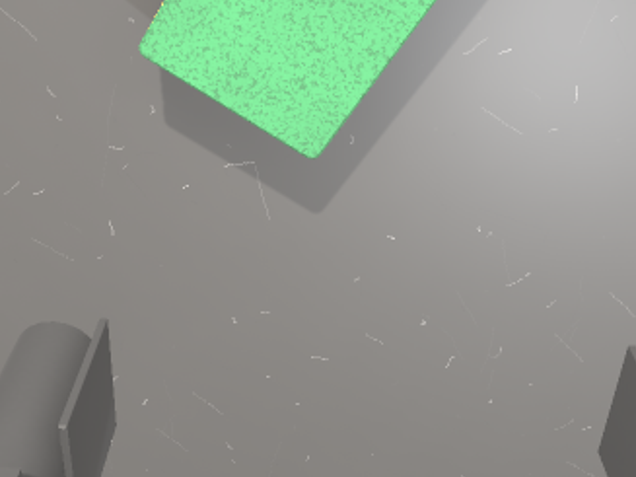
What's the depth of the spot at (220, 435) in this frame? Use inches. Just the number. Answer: 16.5
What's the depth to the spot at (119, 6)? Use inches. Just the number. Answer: 12.4
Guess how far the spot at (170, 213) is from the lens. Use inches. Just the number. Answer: 14.1
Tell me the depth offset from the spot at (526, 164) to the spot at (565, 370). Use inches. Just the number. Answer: 2.0
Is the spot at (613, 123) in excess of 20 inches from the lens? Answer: no
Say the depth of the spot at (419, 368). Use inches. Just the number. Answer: 15.6
